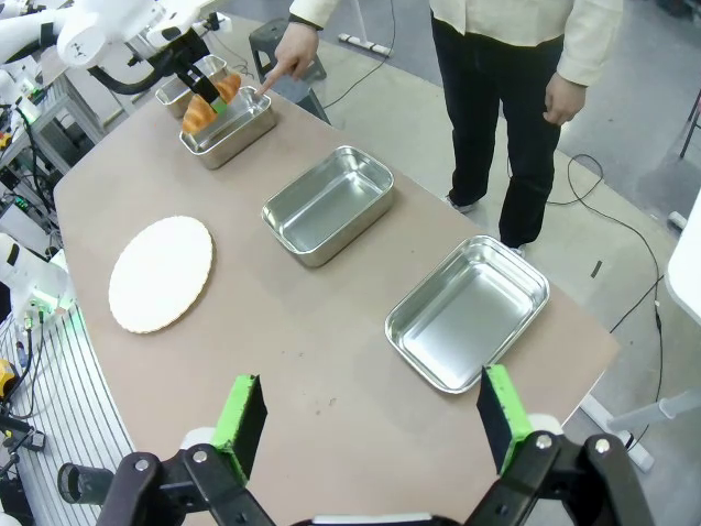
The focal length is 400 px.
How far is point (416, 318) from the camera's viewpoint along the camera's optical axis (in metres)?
0.489

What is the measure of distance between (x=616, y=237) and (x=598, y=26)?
114.3 centimetres

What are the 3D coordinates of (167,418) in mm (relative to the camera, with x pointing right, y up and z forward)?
(-263, -223, 500)

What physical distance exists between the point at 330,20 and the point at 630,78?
2240mm

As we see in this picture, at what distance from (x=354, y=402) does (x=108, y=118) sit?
11.096 feet

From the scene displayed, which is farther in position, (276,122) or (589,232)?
(589,232)

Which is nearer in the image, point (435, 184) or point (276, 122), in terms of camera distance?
point (276, 122)

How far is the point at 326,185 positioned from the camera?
62.7cm

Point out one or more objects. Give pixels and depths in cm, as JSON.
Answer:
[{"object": "bread", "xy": [198, 114], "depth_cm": 66.1}]

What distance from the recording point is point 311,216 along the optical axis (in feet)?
2.027

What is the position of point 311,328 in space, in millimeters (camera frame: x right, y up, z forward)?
(-52, -88, 526)

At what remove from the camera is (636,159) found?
5.011ft

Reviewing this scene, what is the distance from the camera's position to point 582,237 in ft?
4.630

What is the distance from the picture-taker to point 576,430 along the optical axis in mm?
1090

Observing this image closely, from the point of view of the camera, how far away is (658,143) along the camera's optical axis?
154.1 cm

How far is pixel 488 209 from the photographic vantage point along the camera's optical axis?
5.152 feet

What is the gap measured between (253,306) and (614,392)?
1.223m

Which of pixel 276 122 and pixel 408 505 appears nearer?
pixel 408 505
